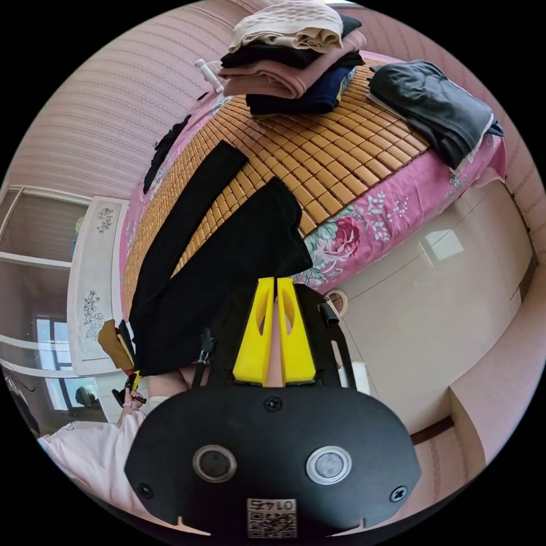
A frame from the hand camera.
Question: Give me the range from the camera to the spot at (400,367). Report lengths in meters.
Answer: The depth is 0.569 meters.

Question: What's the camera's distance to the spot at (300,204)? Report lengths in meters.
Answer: Around 0.264 meters.

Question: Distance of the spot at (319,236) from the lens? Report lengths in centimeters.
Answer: About 25.0 centimeters.

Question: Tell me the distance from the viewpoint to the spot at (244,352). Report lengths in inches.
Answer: Around 2.6 inches.

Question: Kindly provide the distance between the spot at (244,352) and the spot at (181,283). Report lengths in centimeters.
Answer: My estimate is 44.9 centimeters.

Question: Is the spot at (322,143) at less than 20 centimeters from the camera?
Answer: no

